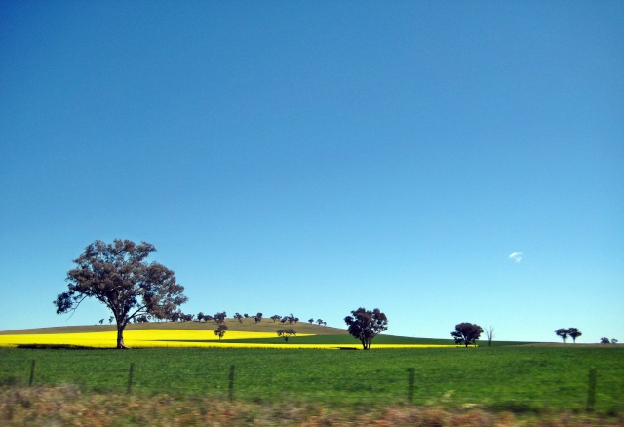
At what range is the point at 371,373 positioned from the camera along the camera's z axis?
3250cm

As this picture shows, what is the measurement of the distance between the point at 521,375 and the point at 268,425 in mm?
21503

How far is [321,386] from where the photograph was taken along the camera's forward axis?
74.5ft

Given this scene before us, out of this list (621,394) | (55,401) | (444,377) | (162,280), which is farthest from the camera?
(162,280)

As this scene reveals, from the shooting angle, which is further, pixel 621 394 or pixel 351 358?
pixel 351 358

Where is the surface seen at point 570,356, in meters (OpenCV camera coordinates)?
(24.13, 13.31, 47.94)

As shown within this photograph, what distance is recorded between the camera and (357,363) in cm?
4416

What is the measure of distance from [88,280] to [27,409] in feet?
198

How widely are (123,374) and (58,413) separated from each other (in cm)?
1837

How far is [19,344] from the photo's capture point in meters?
69.9

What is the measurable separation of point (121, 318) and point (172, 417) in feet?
214

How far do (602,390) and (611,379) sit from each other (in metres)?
5.77

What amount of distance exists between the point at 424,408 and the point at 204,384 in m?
15.4

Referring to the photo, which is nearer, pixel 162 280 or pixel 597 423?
pixel 597 423

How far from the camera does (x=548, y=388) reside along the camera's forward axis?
2223 cm

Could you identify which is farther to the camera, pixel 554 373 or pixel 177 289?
pixel 177 289

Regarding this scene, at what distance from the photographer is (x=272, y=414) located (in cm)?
1283

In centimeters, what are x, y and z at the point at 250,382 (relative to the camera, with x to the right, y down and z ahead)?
(-316, 864, 2627)

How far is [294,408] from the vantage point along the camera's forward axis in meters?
13.1

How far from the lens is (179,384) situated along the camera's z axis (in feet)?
84.6

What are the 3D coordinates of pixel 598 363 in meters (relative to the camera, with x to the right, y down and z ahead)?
(20.90, 10.93, 37.56)

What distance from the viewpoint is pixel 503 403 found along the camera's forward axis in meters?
15.7

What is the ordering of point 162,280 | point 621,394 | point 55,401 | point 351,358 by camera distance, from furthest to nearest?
point 162,280 → point 351,358 → point 621,394 → point 55,401
